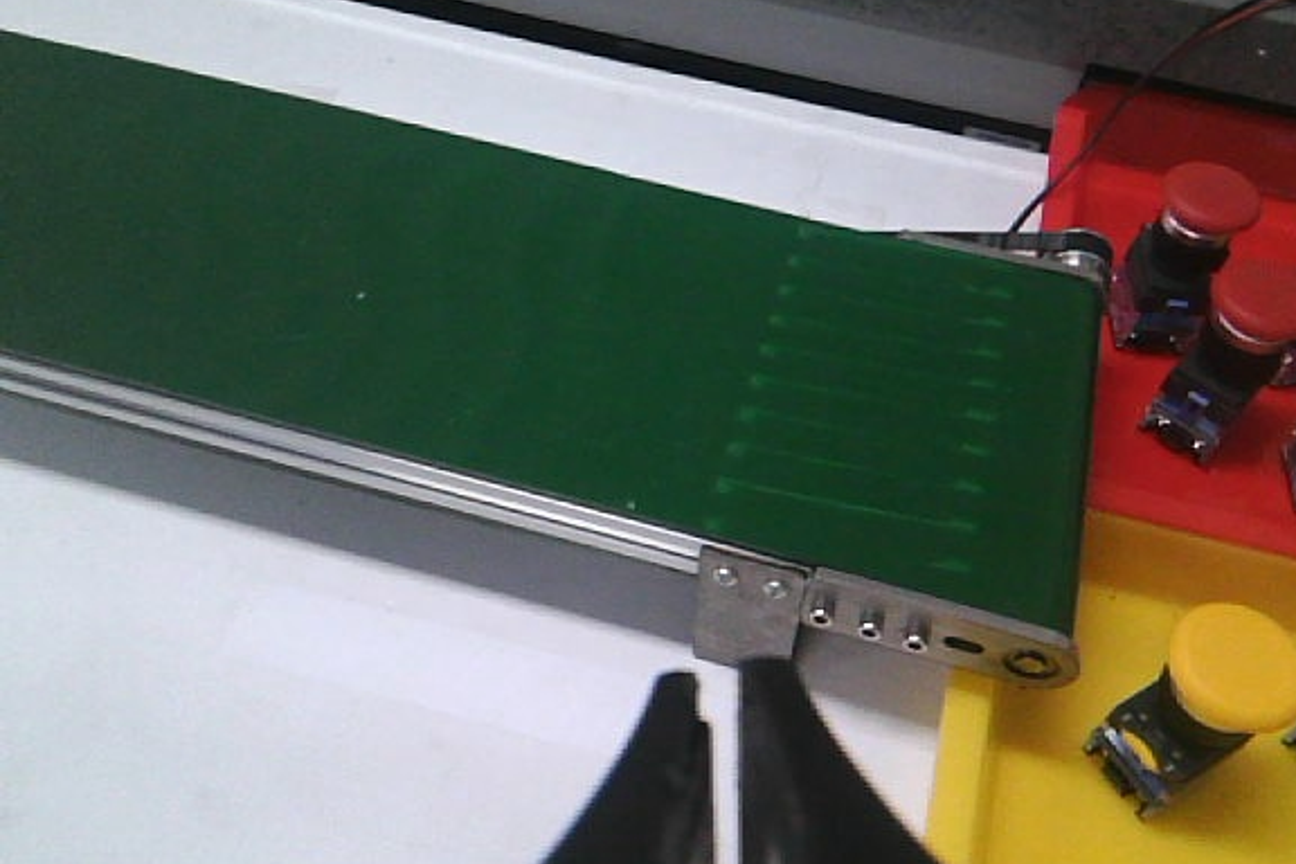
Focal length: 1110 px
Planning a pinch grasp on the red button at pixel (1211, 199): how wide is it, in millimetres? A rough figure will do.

Around 34 millimeters.

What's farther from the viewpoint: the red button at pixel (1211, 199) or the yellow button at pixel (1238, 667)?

The red button.

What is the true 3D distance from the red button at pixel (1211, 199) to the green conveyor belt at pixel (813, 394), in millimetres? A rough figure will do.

Around 182 millimeters.

